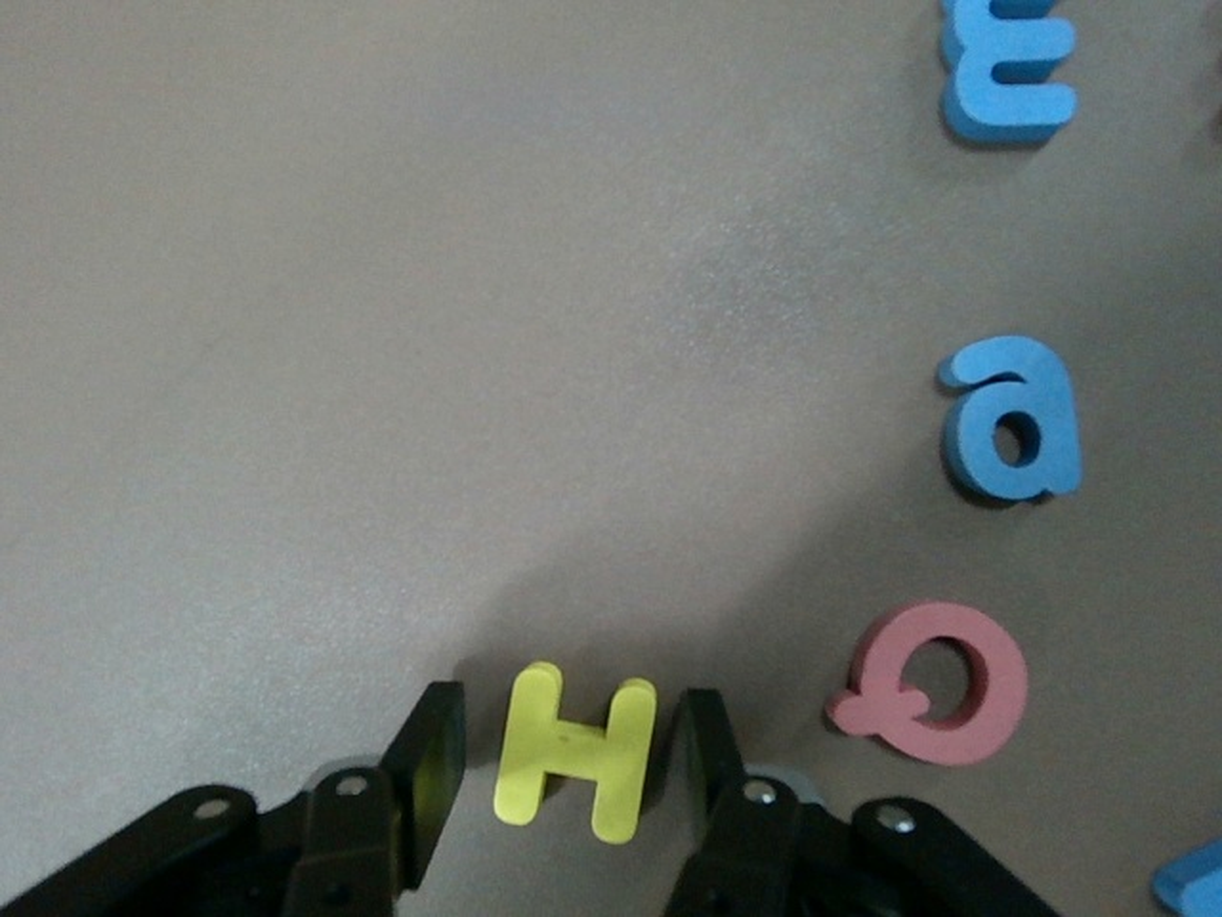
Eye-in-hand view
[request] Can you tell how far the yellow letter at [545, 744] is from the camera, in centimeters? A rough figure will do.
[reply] It's about 15 centimeters away.
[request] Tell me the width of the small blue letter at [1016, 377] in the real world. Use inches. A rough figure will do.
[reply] Roughly 1 inch.
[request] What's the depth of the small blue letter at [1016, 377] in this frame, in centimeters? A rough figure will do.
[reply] 15 centimeters, roughly.
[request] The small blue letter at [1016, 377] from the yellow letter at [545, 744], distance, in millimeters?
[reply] They're about 122 millimeters apart.
